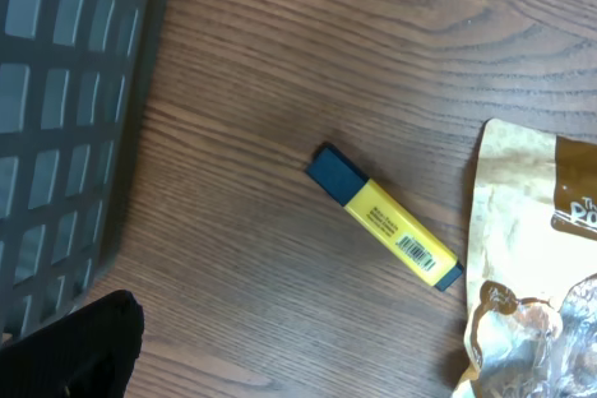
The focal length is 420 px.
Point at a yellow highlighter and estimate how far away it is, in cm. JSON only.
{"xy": [341, 179], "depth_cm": 25.0}
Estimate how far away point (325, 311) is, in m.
0.282
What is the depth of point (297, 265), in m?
0.279
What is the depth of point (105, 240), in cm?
25.9
